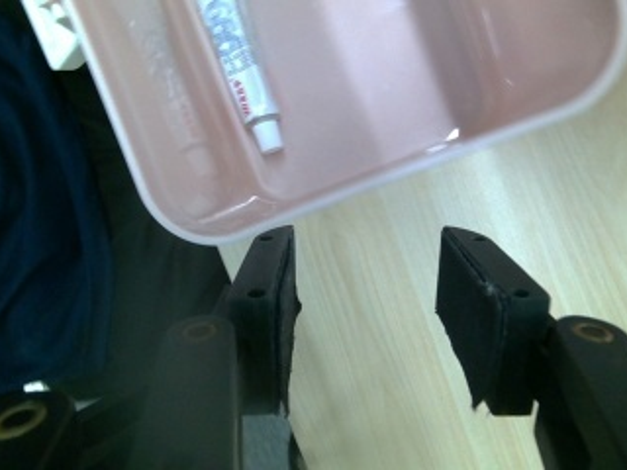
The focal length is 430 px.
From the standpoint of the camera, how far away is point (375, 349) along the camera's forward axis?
0.268 m

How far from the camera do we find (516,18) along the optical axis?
23.0 cm

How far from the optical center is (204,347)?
0.067 meters

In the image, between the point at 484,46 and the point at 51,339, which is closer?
the point at 484,46

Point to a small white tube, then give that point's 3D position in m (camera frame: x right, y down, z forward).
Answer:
(240,67), at (-0.041, -0.094, 0.240)

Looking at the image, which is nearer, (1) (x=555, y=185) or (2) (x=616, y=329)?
(2) (x=616, y=329)

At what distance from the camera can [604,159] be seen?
0.764ft

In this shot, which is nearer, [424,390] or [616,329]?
[616,329]

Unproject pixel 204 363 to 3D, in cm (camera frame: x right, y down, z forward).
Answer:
(-1.6, 1.9, 6.4)

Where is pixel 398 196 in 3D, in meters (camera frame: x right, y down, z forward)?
(0.051, -0.023, 0.253)

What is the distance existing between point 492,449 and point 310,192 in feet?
0.657

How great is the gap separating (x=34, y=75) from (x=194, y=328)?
0.336 metres

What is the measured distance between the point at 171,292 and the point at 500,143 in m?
0.261

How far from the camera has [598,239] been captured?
0.784 feet

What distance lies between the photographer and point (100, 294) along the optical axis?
0.335 m

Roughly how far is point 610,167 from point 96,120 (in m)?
0.354

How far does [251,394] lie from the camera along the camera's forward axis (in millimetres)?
80

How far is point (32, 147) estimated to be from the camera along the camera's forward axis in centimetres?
30.8
